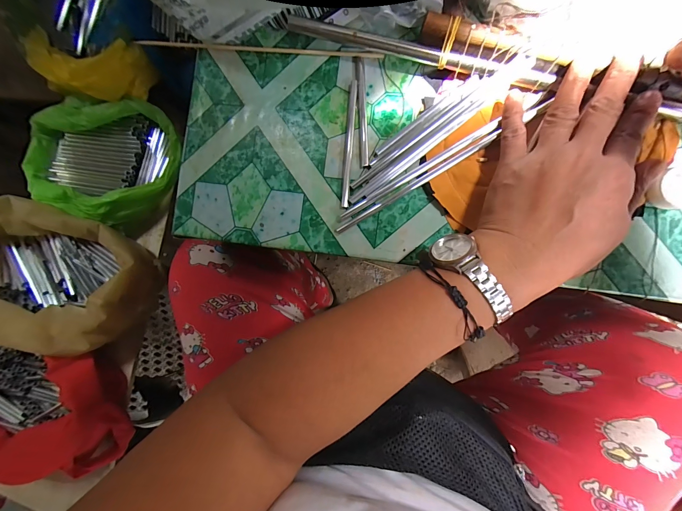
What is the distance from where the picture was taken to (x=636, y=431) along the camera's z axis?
0.270 metres

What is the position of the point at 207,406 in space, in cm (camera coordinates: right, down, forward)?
(-8.6, 9.7, 19.0)

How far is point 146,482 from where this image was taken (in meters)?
0.152

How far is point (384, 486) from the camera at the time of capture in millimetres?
234

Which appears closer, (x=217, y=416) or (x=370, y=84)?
(x=217, y=416)

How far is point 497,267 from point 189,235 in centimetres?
26.7

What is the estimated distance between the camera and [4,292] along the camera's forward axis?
43.4cm

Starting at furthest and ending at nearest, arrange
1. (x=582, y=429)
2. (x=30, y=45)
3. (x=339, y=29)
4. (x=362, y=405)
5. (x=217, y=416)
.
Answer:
(x=30, y=45), (x=582, y=429), (x=339, y=29), (x=362, y=405), (x=217, y=416)

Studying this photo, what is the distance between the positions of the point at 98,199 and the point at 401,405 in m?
0.456

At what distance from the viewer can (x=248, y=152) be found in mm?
279

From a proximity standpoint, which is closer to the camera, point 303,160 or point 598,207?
point 598,207

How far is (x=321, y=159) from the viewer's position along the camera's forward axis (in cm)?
27.0

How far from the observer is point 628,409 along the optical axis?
0.914ft

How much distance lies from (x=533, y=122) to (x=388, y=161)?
0.114 metres

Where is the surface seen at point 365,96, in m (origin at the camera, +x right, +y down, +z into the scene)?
(0.021, -0.141, 0.262)

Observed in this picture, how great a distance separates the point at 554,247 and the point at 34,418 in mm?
664

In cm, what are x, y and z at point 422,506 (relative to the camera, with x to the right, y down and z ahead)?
(6.2, 19.0, 22.4)

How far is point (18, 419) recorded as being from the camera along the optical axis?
43.6 cm

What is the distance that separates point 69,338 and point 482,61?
54.4cm

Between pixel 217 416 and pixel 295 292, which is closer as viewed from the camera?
pixel 217 416

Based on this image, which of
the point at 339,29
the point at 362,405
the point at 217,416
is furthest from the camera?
the point at 339,29

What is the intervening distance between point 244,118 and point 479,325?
269mm

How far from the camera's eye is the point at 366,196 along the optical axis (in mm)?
258
